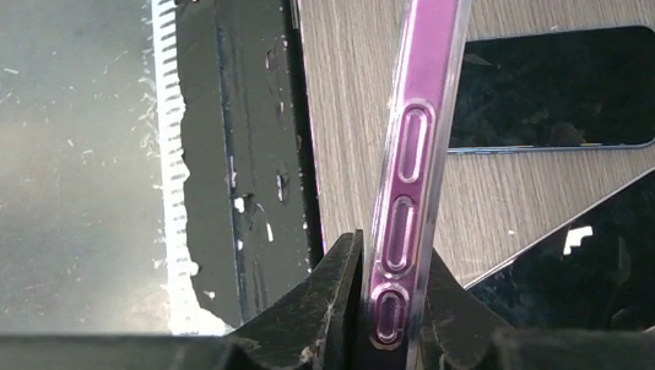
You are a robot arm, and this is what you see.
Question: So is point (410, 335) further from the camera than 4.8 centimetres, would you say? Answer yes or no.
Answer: yes

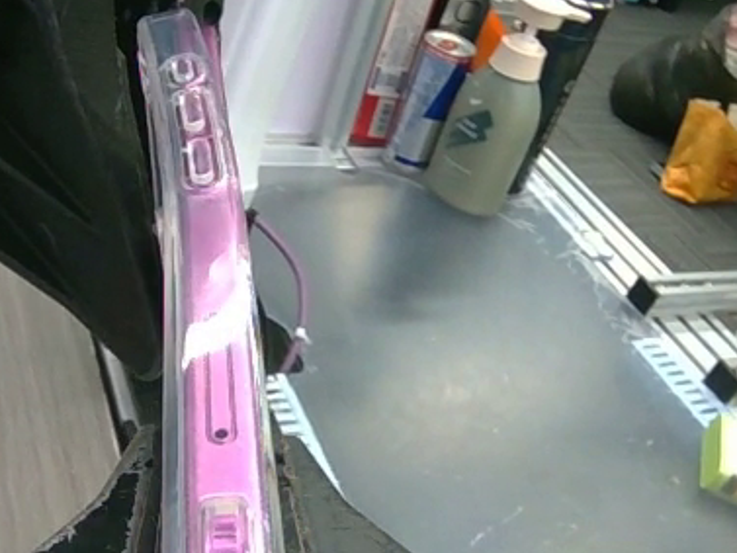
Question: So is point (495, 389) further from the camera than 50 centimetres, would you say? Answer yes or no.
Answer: yes

